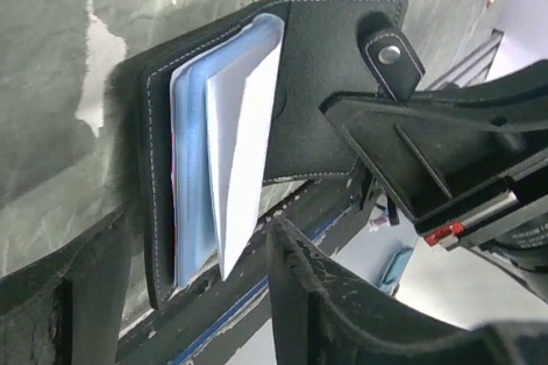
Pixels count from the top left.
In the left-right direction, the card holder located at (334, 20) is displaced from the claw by 5.6 centimetres to the right.
